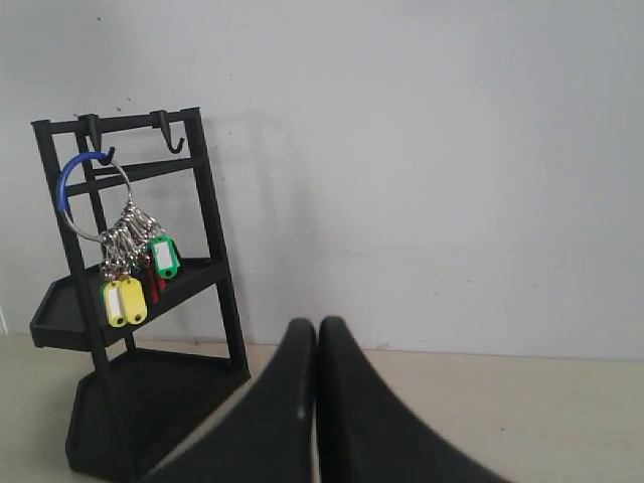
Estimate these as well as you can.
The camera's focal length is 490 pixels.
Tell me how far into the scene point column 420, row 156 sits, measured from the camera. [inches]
About 25.3 in
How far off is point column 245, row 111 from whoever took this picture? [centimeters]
About 71.6 cm
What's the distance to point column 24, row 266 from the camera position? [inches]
About 39.0 in
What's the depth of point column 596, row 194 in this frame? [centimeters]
About 57.9 cm
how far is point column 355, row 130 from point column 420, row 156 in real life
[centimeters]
About 9.3 cm
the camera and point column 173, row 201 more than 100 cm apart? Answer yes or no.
No
